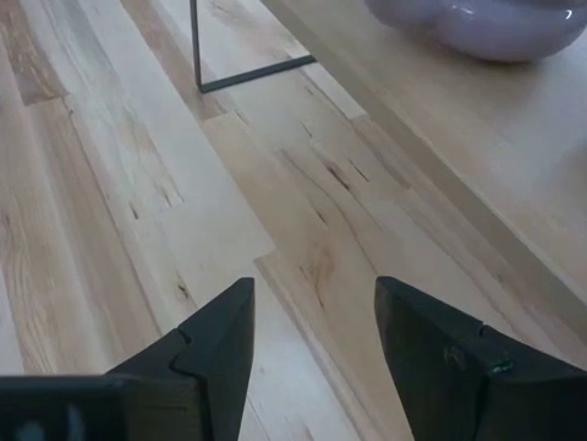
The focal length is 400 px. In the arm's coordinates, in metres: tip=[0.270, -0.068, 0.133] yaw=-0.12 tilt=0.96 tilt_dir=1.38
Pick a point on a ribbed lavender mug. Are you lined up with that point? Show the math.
Ribbed lavender mug: pixel (509, 31)
Spot straight below the gripper: (270, 399)
Error right in the image ≈ 0.088 m
Error up in the image ≈ 0.115 m
Image right, in the arm's axes = (cos(yaw), sin(yaw)) = (cos(-0.12), sin(-0.12)) = (0.993, -0.120)
Image up, in the arm's axes = (-sin(yaw), cos(yaw)) = (0.120, 0.993)
Move = error right * image right + error up * image up = 0.088 * (0.993, -0.120) + 0.115 * (0.120, 0.993) = (0.101, 0.104) m
Target = tip + move = (0.270, -0.068) + (0.101, 0.104) = (0.371, 0.036) m
Distance to move = sqrt(0.101^2 + 0.104^2) = 0.145 m
Lined up (within 0.02 m)? 0.145 >= 0.02, so no
